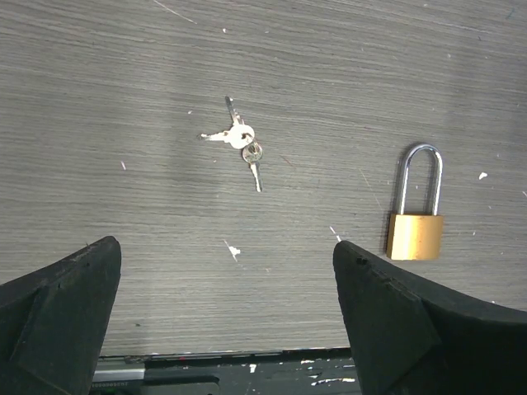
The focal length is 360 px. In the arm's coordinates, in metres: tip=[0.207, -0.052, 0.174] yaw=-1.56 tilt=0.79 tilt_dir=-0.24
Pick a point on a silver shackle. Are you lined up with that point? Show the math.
Silver shackle: at (425, 146)
Where the gripper would land if lowered straight down: (182, 200)
Error right in the picture ≈ 0.239 m
Error up in the picture ≈ 0.048 m
Picture right, in the arm's axes = (cos(yaw), sin(yaw)) = (cos(-1.56), sin(-1.56)) = (0.011, -1.000)
Picture up, in the arm's axes = (-sin(yaw), cos(yaw)) = (1.000, 0.011)
Move = error right × picture right + error up × picture up = 0.239 × (0.011, -1.000) + 0.048 × (1.000, 0.011) = (0.051, -0.238) m
Target = tip + move = (0.207, -0.052) + (0.051, -0.238) = (0.258, -0.290) m
Length of the move = √(0.051² + (-0.238)²) = 0.243 m
Lined up (within 0.02 m)? 0.243 ≥ 0.02, so no
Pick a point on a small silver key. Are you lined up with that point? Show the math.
Small silver key: at (252, 152)
Where the gripper would land if lowered straight down: (182, 200)
Error right in the picture ≈ 0.062 m
Error up in the picture ≈ 0.041 m
Picture right, in the arm's axes = (cos(yaw), sin(yaw)) = (cos(-1.56), sin(-1.56)) = (0.011, -1.000)
Picture up, in the arm's axes = (-sin(yaw), cos(yaw)) = (1.000, 0.011)
Move = error right × picture right + error up × picture up = 0.062 × (0.011, -1.000) + 0.041 × (1.000, 0.011) = (0.042, -0.062) m
Target = tip + move = (0.207, -0.052) + (0.042, -0.062) = (0.249, -0.114) m
Length of the move = √(0.042² + (-0.062)²) = 0.075 m
Lined up (within 0.02 m)? 0.075 ≥ 0.02, so no
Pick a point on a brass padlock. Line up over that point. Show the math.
Brass padlock: at (415, 228)
Where the gripper would land if lowered straight down: (182, 200)
Error right in the picture ≈ 0.225 m
Error up in the picture ≈ -0.032 m
Picture right, in the arm's axes = (cos(yaw), sin(yaw)) = (cos(-1.56), sin(-1.56)) = (0.011, -1.000)
Picture up, in the arm's axes = (-sin(yaw), cos(yaw)) = (1.000, 0.011)
Move = error right × picture right + error up × picture up = 0.225 × (0.011, -1.000) + (-0.032) × (1.000, 0.011) = (-0.030, -0.225) m
Target = tip + move = (0.207, -0.052) + (-0.030, -0.225) = (0.177, -0.277) m
Length of the move = √((-0.030)² + (-0.225)²) = 0.227 m
Lined up to begin with (within 0.02 m)? 0.227 ≥ 0.02, so no
